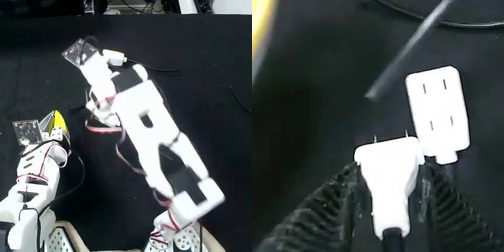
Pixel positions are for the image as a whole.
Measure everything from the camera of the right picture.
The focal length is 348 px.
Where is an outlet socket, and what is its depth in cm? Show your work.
Position in the image: (437, 110)
Opposite edges: (430, 70), (448, 163)
Span in pixels = √((448 − 430)² + (163 − 70)²) = 95 px
Real span ≈ 5.7 cm
Depth = focal length × real span ÷ span in pixels = 348 × 5.7 ÷ 95 = 20.9 cm
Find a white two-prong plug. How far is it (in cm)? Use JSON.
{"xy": [389, 180], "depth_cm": 12.5}
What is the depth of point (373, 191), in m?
0.124
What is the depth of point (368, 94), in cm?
21.4
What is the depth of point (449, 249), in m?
0.090
